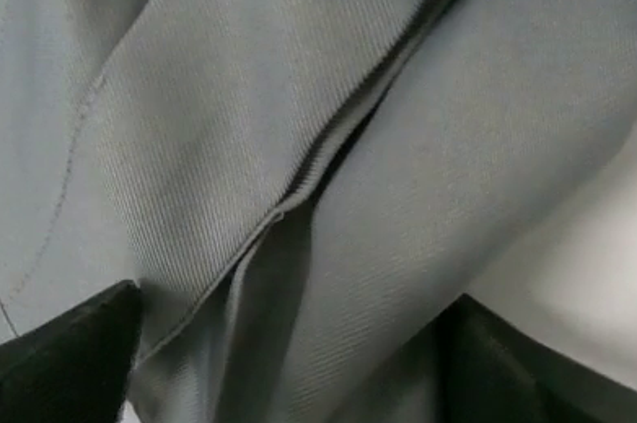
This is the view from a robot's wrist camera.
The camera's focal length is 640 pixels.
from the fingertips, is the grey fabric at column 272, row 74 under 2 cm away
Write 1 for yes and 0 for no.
0
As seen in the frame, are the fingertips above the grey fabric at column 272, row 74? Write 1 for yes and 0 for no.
0
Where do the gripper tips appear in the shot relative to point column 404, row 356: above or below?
above
